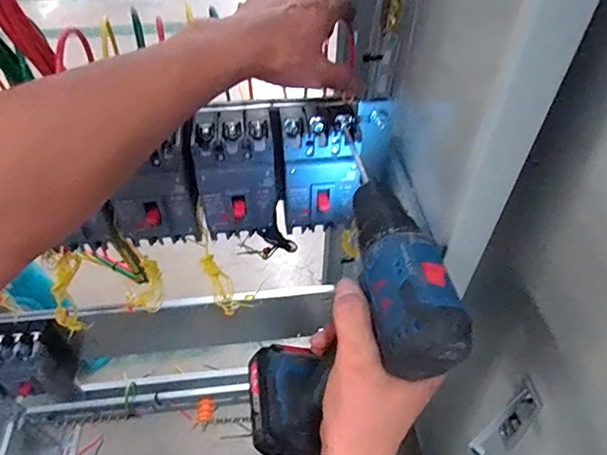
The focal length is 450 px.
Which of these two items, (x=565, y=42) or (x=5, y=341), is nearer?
(x=565, y=42)

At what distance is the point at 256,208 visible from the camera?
1.500 feet

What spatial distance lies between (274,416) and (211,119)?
27.8 centimetres

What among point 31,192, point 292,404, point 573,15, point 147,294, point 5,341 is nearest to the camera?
point 573,15

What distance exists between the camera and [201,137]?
429 millimetres

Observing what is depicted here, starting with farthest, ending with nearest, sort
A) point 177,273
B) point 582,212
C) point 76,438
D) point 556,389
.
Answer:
point 177,273 > point 76,438 > point 556,389 > point 582,212

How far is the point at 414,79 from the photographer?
45.4 cm

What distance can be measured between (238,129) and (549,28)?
0.287 meters

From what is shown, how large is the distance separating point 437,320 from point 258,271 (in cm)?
124.9

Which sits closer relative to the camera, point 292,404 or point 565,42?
point 565,42

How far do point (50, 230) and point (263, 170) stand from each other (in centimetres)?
21.3

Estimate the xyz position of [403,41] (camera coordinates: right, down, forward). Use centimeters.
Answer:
(9.6, -17.8, 43.4)

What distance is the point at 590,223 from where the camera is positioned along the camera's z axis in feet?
0.985

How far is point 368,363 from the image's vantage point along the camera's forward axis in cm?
29.2

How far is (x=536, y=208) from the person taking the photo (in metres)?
0.357

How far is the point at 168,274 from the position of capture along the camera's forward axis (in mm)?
1315

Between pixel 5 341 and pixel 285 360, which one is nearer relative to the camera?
pixel 285 360

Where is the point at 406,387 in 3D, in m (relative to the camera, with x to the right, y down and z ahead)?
(0.067, 0.104, 0.293)

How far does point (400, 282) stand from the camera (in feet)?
0.939

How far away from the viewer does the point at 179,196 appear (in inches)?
17.29

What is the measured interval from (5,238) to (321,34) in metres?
0.288

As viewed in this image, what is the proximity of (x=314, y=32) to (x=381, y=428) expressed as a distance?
12.26 inches

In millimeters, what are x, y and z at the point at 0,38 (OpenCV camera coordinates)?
(-255, -159, 379)
